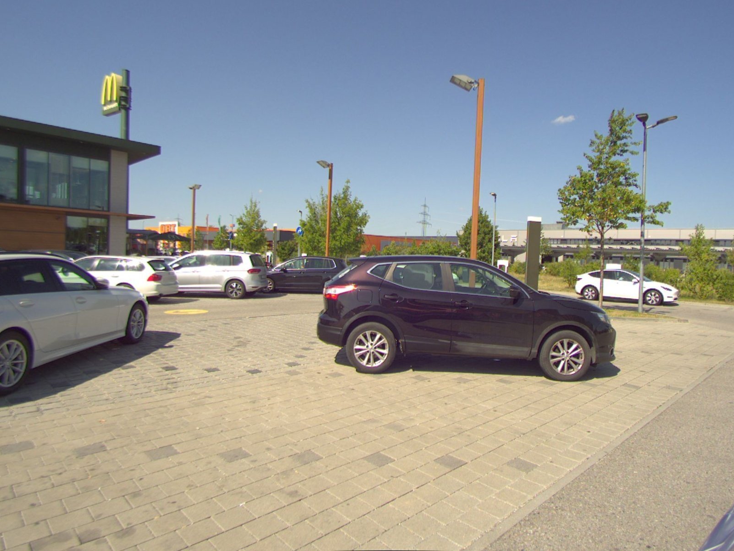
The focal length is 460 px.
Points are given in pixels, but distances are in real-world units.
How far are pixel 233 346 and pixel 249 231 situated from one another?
80.2 ft

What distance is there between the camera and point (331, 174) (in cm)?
2249

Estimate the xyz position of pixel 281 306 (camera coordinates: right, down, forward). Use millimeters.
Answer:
(-2579, 889, 14002)

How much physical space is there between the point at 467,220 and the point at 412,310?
33.9 metres

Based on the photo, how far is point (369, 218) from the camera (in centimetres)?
2299

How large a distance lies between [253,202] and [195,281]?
14991 mm

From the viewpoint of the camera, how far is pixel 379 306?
6.04 meters

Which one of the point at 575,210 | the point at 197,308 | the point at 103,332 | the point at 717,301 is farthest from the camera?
the point at 717,301

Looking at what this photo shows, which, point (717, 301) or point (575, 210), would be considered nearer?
point (575, 210)

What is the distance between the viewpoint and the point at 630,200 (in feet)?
44.6

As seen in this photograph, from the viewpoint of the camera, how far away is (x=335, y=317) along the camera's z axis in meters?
6.20

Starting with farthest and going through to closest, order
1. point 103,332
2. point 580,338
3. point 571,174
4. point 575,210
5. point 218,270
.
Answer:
1. point 218,270
2. point 571,174
3. point 575,210
4. point 103,332
5. point 580,338

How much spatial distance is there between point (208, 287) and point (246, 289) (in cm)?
134

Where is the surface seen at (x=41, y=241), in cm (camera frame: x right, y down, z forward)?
(-2268, -230, 3292)

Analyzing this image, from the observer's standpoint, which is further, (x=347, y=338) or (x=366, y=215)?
(x=366, y=215)

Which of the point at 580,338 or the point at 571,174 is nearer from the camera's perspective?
the point at 580,338

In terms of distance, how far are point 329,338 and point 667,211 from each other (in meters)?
12.8

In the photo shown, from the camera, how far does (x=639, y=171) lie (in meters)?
14.0

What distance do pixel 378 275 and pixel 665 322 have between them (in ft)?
35.0

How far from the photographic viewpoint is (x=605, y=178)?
14676 millimetres

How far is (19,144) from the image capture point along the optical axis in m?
31.8

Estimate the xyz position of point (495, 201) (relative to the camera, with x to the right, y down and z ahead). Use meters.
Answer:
(8.64, -4.75, 30.05)

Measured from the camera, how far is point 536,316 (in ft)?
19.7
